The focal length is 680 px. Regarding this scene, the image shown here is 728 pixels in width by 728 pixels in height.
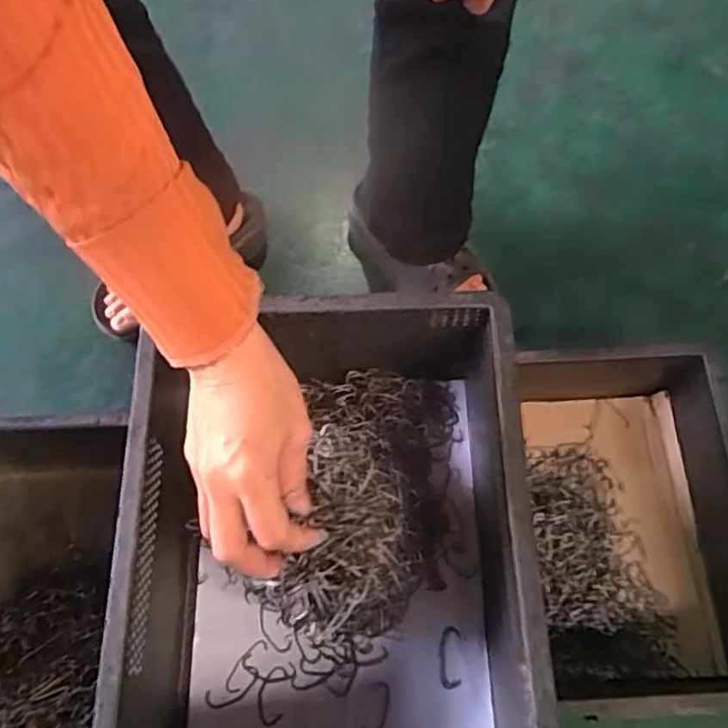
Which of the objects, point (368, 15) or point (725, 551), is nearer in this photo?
point (725, 551)

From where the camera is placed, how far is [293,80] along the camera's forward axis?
1068mm

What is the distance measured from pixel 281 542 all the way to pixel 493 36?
47.0 cm

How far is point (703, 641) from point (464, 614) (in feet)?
1.170

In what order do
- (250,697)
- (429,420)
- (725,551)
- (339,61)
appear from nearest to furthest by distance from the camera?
1. (250,697)
2. (429,420)
3. (725,551)
4. (339,61)

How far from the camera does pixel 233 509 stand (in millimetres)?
359

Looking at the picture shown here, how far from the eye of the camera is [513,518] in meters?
0.398

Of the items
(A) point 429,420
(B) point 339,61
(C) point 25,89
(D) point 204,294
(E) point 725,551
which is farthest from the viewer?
(B) point 339,61

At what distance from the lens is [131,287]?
324mm

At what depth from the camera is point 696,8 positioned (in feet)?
3.638

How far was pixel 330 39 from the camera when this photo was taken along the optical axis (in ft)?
3.526

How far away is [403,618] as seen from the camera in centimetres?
48.2

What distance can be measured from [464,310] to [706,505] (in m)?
0.409

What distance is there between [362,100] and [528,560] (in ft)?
2.836

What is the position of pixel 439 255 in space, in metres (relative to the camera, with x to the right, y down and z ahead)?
(0.089, -0.126, 0.806)

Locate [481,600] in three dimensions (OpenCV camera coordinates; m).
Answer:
(0.085, 0.172, 0.485)

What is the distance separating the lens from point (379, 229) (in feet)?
2.617

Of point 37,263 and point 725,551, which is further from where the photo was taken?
point 37,263

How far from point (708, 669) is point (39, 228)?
94.5cm

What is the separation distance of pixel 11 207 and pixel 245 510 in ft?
2.466

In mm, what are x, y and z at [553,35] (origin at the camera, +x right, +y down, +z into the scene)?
(285, -495, 1063)

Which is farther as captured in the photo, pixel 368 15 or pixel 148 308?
pixel 368 15

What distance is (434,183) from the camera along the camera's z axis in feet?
2.385
